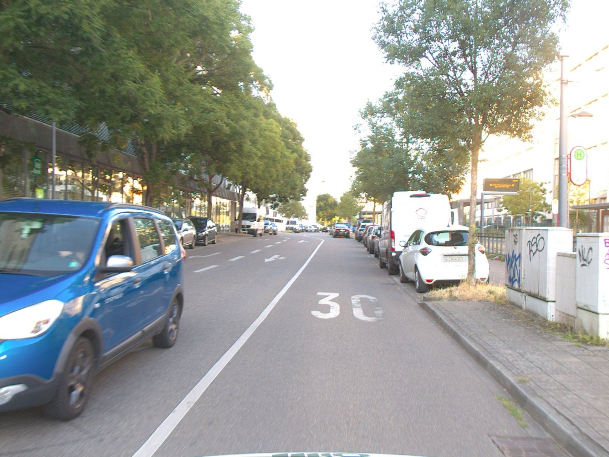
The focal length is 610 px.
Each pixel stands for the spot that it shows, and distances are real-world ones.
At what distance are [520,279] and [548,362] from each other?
431cm

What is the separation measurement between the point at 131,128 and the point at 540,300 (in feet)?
34.1

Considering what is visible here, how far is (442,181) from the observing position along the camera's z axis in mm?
24300

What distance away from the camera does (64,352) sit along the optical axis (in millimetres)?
4374

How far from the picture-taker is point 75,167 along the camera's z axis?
29.5m

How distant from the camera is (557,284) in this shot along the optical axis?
969 cm

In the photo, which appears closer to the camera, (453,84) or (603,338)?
(603,338)

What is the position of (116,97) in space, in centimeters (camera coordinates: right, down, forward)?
(-419, -278, 1355)

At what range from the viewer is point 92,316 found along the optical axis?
15.8 feet

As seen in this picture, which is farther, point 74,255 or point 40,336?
point 74,255

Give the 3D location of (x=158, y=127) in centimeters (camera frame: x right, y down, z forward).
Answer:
(-335, -222, 1400)

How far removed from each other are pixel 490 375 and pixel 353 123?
66.5 ft

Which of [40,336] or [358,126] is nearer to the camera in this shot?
[40,336]

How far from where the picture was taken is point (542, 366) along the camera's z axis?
22.8 feet

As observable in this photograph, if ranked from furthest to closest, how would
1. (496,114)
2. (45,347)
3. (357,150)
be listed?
(357,150) > (496,114) > (45,347)

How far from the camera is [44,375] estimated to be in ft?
13.7

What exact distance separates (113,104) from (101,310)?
964 centimetres

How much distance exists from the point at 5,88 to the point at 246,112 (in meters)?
16.4

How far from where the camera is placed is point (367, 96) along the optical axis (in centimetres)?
2617

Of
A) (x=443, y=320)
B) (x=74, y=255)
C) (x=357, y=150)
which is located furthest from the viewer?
(x=357, y=150)

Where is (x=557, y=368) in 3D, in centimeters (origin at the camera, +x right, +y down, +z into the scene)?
(281, 147, 691)

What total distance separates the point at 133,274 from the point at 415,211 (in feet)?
49.0

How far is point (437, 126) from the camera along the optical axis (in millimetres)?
12924
